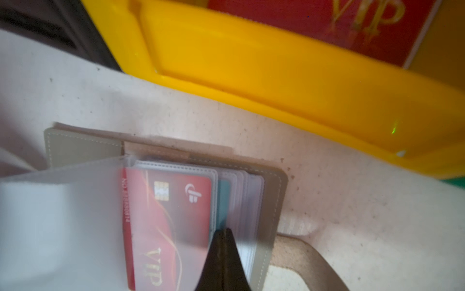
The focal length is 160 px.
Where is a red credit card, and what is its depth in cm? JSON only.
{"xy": [170, 197], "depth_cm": 9.2}
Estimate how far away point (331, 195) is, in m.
0.093
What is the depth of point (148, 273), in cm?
10.4
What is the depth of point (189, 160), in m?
0.101
